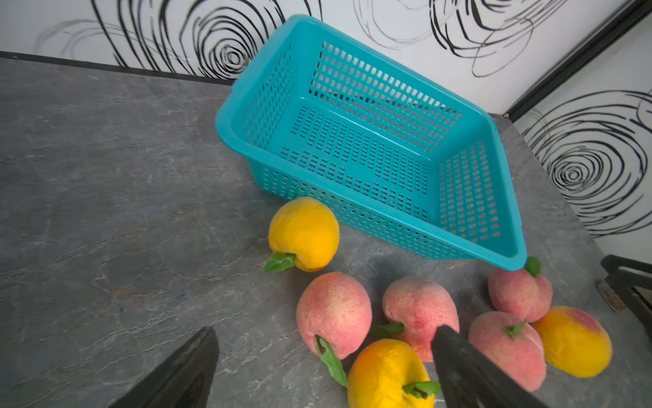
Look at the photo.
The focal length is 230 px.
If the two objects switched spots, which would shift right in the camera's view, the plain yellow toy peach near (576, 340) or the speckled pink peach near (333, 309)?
The speckled pink peach.

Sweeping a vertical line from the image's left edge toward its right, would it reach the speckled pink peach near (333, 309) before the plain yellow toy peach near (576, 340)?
Yes.

